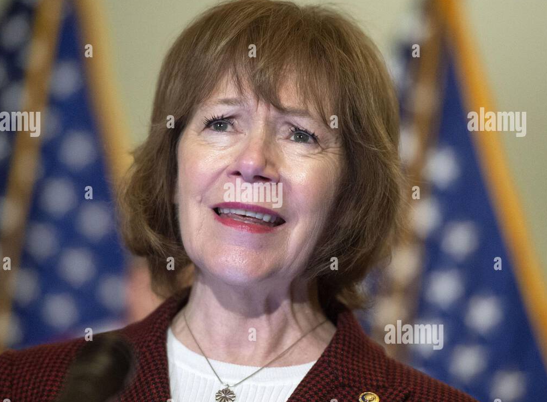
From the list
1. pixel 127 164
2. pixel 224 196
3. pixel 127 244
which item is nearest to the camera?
pixel 224 196

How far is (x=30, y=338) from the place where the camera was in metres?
2.16

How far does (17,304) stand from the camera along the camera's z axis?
215 cm

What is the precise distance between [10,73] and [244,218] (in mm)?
1236

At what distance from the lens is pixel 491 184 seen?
90.3 inches

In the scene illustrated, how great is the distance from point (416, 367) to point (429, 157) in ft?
2.22

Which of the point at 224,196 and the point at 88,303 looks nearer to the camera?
the point at 224,196

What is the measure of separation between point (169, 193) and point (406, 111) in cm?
103

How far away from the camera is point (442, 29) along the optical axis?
2.32 meters

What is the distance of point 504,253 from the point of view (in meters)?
2.26

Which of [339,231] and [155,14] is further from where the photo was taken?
[155,14]

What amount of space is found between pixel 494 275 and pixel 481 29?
78cm

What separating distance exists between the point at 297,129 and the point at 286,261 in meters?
0.26

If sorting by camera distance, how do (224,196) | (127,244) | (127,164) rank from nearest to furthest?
(224,196), (127,244), (127,164)

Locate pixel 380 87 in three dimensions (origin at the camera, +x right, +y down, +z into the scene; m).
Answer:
(0.22, -0.24, 1.48)

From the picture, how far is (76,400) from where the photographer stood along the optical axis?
1.06 m

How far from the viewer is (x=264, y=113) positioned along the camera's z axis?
1338 mm

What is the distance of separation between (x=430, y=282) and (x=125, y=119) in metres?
1.11

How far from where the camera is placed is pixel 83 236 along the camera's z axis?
2218mm

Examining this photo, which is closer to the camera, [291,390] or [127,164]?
[291,390]

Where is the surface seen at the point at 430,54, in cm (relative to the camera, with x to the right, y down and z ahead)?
(51, -48, 234)

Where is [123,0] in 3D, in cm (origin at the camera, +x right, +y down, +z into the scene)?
(-47, -62, 220)

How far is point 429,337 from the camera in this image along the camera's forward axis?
227cm
